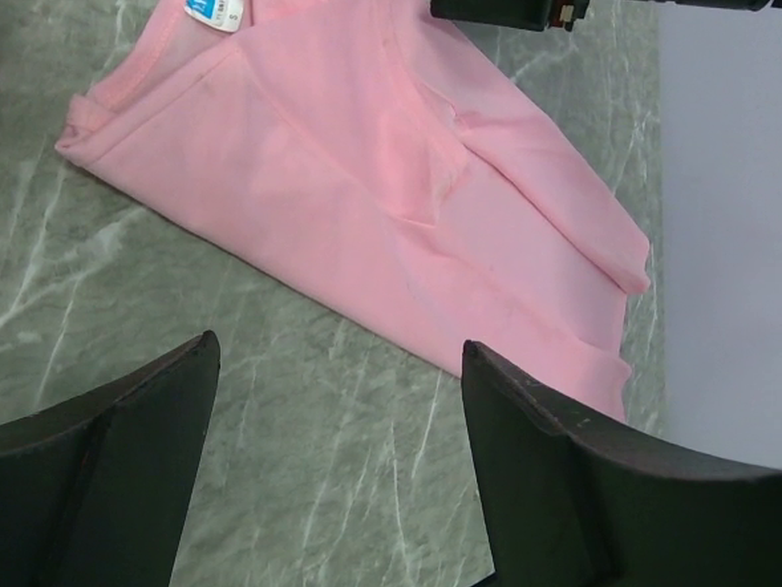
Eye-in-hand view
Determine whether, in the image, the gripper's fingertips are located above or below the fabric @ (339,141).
below

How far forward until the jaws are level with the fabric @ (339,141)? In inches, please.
approx. 8.2 inches

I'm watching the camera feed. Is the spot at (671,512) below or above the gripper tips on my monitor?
below

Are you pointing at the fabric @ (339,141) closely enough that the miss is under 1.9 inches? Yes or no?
no

